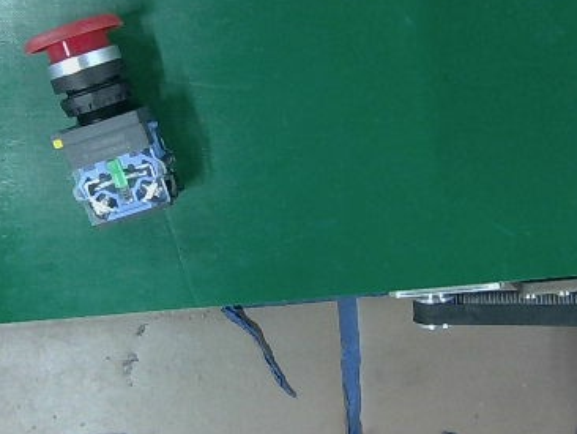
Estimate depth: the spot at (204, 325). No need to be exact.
Roughly 39 centimeters

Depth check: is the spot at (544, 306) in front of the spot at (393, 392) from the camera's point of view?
Yes

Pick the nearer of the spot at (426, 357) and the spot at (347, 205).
The spot at (347, 205)

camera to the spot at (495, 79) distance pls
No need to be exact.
Roughly 30 centimeters

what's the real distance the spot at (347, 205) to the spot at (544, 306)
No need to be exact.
Roughly 10 centimeters

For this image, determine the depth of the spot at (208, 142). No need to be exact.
Roughly 31 centimeters

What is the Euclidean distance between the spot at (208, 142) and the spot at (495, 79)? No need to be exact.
Roughly 12 centimeters

